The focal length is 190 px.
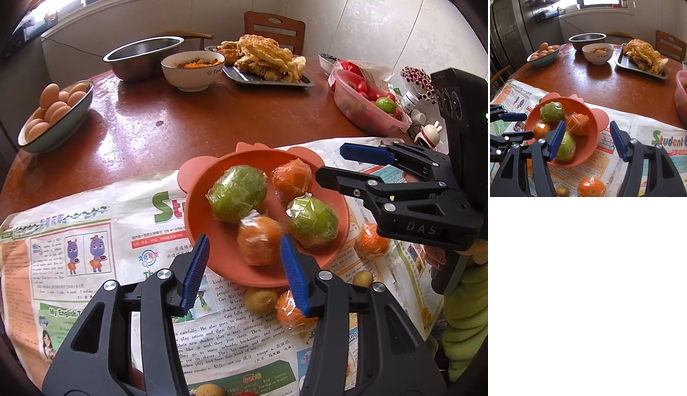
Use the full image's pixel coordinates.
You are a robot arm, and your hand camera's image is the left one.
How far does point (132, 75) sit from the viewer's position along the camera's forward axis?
0.28 meters

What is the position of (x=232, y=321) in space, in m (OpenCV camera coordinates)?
(-0.009, 0.103, 0.130)

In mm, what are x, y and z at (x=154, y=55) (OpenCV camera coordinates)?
(-168, -264, 252)

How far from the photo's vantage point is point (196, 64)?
0.28 m

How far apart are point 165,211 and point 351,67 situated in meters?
0.53

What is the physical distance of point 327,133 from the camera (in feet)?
0.93

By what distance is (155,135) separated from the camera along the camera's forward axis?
0.23 m

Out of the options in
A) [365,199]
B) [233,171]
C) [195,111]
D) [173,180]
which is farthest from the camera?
[195,111]

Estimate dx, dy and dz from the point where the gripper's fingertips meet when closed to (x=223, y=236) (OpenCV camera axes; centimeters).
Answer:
(-1.8, 0.1, 3.2)

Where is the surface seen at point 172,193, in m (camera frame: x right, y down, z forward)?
(-0.071, -0.002, 0.177)

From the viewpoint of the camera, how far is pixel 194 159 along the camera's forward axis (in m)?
0.18

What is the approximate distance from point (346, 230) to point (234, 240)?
0.11 meters

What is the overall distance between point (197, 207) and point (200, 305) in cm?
8.5

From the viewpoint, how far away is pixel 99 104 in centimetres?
25.5

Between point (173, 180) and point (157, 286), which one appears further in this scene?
point (173, 180)

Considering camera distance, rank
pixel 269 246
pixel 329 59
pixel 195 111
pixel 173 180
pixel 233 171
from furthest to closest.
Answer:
pixel 329 59, pixel 195 111, pixel 173 180, pixel 233 171, pixel 269 246

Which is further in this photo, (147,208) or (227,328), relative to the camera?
(147,208)

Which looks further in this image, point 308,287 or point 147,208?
point 147,208

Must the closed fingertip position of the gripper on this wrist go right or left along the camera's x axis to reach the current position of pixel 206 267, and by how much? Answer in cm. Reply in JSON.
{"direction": "left", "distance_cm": 3.2}

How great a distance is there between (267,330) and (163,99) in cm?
35.3

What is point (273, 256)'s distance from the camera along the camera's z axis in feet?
0.45

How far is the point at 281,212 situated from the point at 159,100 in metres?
0.27

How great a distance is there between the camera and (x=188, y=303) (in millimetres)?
68

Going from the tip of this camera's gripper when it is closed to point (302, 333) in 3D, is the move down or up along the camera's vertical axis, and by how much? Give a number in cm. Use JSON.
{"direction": "down", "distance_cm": 8.9}

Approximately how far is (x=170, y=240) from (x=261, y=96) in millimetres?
290

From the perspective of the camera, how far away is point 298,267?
8.3cm

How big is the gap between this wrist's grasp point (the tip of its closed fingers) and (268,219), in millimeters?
27
